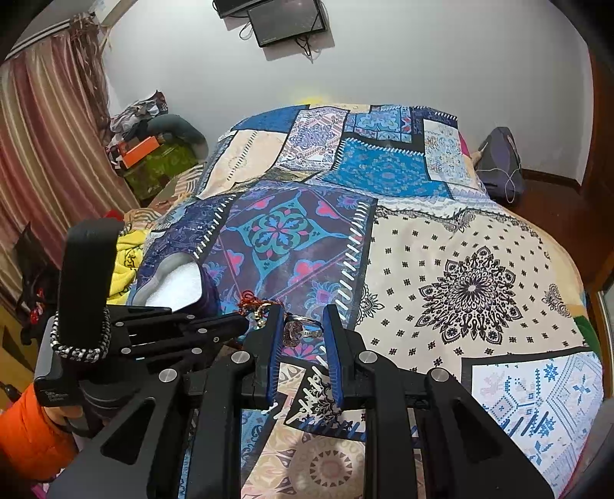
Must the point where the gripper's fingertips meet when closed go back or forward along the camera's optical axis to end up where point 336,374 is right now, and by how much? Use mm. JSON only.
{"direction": "back", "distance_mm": 54}

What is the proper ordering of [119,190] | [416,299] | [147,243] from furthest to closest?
[119,190] → [147,243] → [416,299]

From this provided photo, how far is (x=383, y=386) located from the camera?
0.063 meters

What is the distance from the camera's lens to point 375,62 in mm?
938

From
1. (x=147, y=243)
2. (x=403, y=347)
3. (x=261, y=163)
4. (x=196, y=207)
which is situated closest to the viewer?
(x=403, y=347)

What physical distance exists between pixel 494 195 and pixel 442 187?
3.055 feet

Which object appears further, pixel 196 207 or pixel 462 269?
pixel 196 207

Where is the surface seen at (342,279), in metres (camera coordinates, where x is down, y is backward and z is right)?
(0.025, -0.231, 0.043)

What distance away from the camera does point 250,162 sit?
0.618 metres

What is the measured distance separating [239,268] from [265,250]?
39 millimetres

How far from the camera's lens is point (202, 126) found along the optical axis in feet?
4.972

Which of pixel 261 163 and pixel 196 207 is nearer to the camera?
pixel 196 207

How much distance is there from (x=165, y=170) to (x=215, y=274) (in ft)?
5.104

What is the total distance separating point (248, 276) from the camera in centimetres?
26.4

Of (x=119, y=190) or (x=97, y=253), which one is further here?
(x=119, y=190)

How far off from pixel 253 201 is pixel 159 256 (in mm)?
176

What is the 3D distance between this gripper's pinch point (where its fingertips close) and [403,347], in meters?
0.093

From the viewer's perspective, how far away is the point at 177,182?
1.098m

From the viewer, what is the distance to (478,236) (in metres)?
0.194

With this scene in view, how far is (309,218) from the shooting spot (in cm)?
28.5

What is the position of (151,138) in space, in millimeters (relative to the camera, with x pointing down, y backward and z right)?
(-785, -1240, -1010)

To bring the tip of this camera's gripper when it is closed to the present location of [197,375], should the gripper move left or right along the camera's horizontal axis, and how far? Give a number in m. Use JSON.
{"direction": "left", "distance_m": 0.037}

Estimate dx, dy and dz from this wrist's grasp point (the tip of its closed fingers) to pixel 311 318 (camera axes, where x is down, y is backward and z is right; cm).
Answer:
(2.5, -9.0, 1.0)

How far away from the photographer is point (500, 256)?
0.529 ft

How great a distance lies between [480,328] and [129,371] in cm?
22.2

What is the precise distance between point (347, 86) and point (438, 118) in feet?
2.721

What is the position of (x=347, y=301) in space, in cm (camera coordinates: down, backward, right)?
(4.5, -22.0, 4.5)
